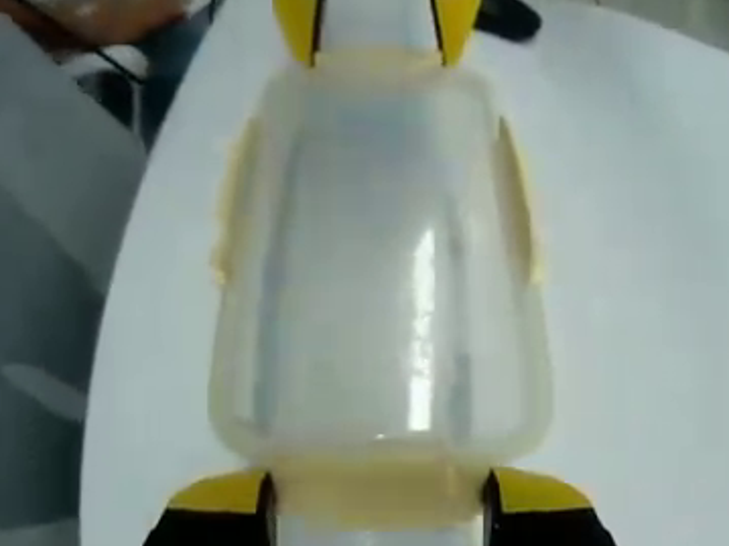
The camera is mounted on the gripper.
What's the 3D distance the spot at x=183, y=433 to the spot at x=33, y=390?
0.103 meters
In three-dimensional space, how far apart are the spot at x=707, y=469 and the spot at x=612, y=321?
0.128 meters
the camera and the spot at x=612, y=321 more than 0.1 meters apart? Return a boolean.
true
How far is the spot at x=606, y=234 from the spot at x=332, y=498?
0.247 meters
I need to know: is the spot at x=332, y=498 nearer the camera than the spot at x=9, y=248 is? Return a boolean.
true
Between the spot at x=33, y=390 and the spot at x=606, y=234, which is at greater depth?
the spot at x=606, y=234
